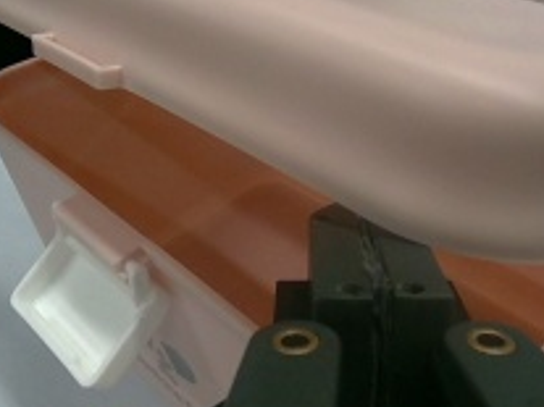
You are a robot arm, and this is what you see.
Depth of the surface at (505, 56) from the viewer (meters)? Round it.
Approximately 0.07 m.

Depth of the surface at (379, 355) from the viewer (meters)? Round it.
Approximately 0.08 m.

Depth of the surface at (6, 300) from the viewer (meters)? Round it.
Approximately 0.31 m.

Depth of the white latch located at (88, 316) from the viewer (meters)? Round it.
Approximately 0.16 m.

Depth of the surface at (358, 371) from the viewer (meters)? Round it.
Approximately 0.08 m.

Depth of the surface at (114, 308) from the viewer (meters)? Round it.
Approximately 0.16 m.

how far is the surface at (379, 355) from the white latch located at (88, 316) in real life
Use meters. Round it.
Approximately 0.11 m.

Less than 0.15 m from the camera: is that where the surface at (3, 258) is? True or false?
False.

